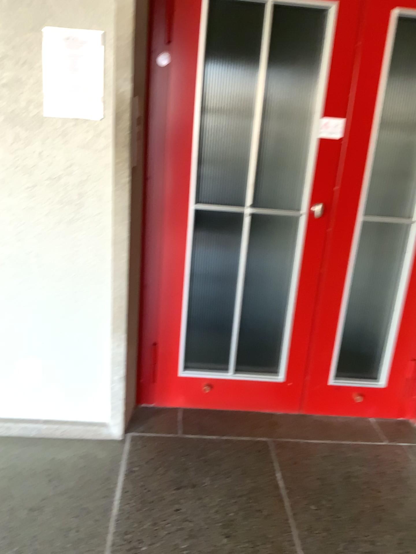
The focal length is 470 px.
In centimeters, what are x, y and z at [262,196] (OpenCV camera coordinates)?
(25, -37, 217)

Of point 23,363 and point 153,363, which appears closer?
point 23,363

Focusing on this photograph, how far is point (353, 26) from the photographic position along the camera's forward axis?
1.93 metres

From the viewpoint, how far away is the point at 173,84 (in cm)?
198

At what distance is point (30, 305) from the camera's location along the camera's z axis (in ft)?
6.56

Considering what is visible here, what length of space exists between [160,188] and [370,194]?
39.0 inches

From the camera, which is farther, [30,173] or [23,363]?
[23,363]

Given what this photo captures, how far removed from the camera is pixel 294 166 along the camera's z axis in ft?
7.00

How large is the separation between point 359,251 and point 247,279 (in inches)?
23.1

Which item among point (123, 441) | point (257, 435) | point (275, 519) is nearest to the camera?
point (275, 519)

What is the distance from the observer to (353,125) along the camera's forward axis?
206 centimetres

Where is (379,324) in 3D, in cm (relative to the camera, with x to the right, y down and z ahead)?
(90, 26, 246)

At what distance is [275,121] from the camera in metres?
2.10

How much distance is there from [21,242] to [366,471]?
180 centimetres

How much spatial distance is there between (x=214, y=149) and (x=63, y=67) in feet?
2.37

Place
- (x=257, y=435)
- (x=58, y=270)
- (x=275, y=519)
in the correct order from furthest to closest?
1. (x=257, y=435)
2. (x=58, y=270)
3. (x=275, y=519)

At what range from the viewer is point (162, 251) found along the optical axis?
2.21 m

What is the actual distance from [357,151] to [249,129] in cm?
50

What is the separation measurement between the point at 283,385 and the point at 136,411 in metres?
0.77

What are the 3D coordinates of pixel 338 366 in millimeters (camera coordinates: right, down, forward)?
(681, 477, 2453)

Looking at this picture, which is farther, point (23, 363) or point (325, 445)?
point (325, 445)

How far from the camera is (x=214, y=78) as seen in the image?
403cm

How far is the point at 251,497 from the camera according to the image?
188 cm
